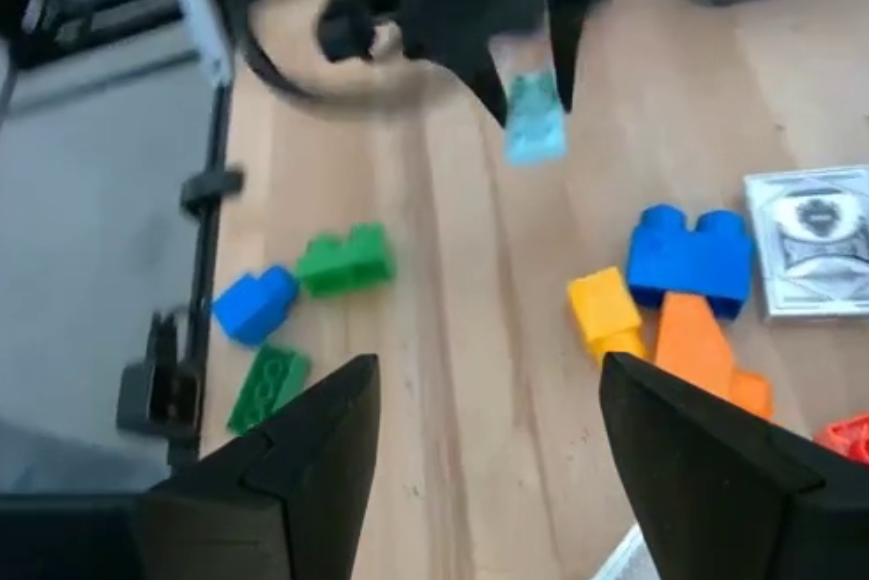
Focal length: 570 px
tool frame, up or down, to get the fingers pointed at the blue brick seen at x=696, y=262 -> Down.
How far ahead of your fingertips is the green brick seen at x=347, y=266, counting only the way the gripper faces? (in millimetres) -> Around 265 mm.
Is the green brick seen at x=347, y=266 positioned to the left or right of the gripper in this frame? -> Left.
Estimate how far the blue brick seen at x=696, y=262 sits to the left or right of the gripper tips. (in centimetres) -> Right by 13.6 cm.
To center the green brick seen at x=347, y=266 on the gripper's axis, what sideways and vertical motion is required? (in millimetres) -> Left by 69 mm; down by 72 mm.
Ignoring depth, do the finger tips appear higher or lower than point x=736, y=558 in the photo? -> Higher.
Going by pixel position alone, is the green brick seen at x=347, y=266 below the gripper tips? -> No.
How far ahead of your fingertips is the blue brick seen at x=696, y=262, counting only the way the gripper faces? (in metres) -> Around 0.204 m.
